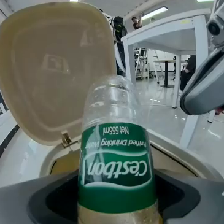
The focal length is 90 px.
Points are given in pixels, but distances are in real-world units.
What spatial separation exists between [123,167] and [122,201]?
0.103 ft

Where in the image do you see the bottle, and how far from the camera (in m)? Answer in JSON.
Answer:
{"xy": [116, 154], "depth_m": 0.078}

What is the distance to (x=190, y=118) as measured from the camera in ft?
1.319

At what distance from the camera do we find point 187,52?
831mm

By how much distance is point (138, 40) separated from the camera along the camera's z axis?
506 mm

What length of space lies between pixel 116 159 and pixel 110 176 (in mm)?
16

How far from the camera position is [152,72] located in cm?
473.8

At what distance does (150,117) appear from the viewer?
105.6 cm

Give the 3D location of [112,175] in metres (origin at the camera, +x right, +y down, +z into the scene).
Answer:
(0.000, 0.054, 0.068)

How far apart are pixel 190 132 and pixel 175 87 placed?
889mm

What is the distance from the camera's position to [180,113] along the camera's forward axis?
1.016 m

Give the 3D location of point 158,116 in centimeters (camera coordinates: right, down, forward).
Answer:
(55.4, 4.8, 103.4)

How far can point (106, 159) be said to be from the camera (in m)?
0.076

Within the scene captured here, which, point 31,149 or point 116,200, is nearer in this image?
point 116,200

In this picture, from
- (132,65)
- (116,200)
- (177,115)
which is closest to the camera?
(116,200)

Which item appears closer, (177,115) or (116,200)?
(116,200)

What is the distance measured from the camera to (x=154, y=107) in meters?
1.281

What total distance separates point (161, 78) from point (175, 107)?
3.267 metres
